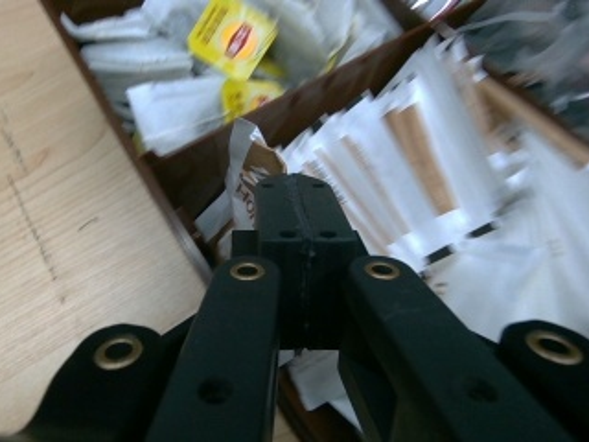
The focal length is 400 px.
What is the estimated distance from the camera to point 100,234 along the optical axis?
171 mm

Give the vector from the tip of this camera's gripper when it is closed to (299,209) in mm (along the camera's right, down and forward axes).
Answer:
(5, 2, -7)

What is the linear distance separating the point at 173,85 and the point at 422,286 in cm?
11.8

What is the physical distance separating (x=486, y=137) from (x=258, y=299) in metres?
0.104

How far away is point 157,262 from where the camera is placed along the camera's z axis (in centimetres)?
16.6

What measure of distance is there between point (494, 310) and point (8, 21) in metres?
0.298

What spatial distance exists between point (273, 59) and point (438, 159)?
3.38 inches

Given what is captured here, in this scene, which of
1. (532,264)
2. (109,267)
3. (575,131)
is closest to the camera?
(532,264)

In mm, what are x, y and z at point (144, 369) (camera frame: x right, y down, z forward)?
(-22, 21, 56)

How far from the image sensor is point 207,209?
0.164 meters

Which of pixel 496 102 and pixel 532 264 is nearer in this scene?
pixel 532 264

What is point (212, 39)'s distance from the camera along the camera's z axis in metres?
0.165

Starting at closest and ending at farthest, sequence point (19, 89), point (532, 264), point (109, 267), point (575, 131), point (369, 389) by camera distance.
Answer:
1. point (369, 389)
2. point (532, 264)
3. point (575, 131)
4. point (109, 267)
5. point (19, 89)

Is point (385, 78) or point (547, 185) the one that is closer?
point (547, 185)

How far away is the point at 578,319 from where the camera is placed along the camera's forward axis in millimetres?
113

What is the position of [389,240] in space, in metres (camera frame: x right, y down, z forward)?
(0.030, 0.006, 0.133)

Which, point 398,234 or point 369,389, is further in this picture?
point 398,234

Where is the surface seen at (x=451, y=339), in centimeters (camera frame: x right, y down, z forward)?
(2.3, 1.8, 6.1)

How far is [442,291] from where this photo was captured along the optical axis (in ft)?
0.409

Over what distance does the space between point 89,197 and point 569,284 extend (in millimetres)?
184

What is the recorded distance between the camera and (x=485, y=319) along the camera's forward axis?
0.381 feet

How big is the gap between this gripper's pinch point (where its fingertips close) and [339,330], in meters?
0.037

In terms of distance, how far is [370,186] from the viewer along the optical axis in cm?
14.1

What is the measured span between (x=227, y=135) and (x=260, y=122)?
0.62 inches

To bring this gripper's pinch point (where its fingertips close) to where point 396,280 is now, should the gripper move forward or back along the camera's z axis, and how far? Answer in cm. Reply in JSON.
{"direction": "back", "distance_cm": 3.1}

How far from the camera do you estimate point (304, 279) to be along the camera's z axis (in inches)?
3.45

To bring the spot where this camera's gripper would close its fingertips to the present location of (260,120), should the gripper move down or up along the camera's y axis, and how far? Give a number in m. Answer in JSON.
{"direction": "up", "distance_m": 0.032}
